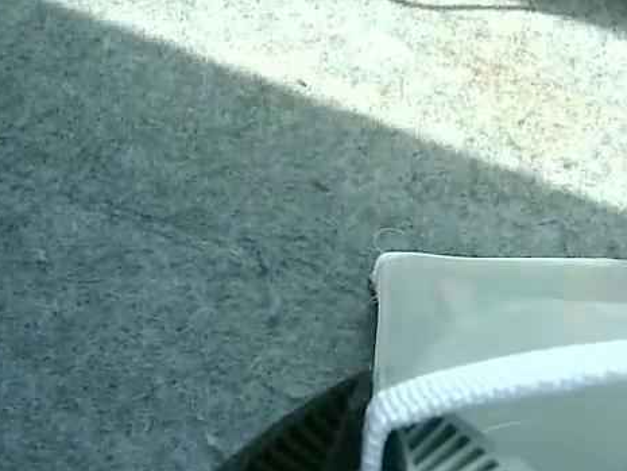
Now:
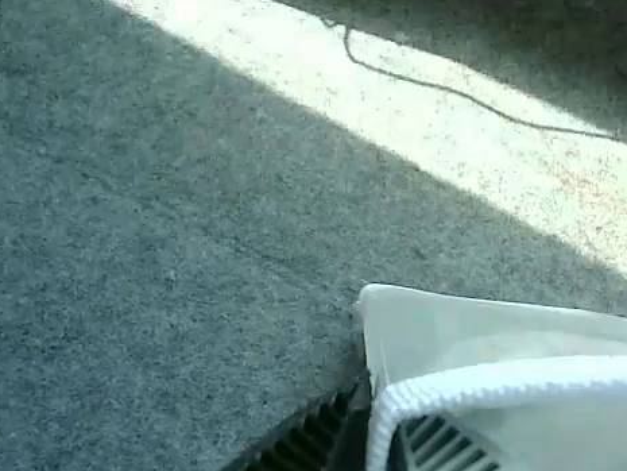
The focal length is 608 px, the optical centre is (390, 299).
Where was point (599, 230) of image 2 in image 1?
[521, 123]
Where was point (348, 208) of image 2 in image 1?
[229, 144]
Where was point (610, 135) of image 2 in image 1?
[524, 5]
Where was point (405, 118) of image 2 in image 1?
[280, 21]
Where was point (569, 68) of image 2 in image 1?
out of view
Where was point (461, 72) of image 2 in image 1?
out of view
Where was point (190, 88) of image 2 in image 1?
[18, 26]
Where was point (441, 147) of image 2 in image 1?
[328, 52]
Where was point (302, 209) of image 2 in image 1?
[176, 155]
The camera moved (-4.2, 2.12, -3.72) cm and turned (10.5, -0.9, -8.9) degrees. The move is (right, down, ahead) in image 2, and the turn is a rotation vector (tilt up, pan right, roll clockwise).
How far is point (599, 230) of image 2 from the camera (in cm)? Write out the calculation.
Same point in image 1: (521, 123)
Lens distortion: small
Without the rotation = (521, 123) rotated by (-10.5, 0.9, 8.9) degrees = (543, 260)
Disparity in x = 543 − 599 = -56 px
Pixels from centre = 543 − 390 = 153 px
Depth = (focal length × move right − pixels from centre × move ahead) ÷ disparity = (608 × (-4.2) − 153 × (-3.72)) ÷ (-56) = (-2553.6 − (-569.16)) ÷ (-56) = -1984.44 ÷ (-56) = 35.4 cm
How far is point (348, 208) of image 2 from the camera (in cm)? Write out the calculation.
Same point in image 1: (229, 144)
Lens distortion: small
Without the rotation = (229, 144) rotated by (-10.5, 0.9, 8.9) degrees = (261, 237)
Disparity in x = 261 − 348 = -87 px
Pixels from centre = 261 − 390 = -129 px
Depth = (focal length × move right − pixels from centre × move ahead) ÷ disparity = (608 × (-4.2) − (-129) × (-3.72)) ÷ (-87) = (-2553.6 − 479.88) ÷ (-87) = -3033.48 ÷ (-87) = 34.9 cm
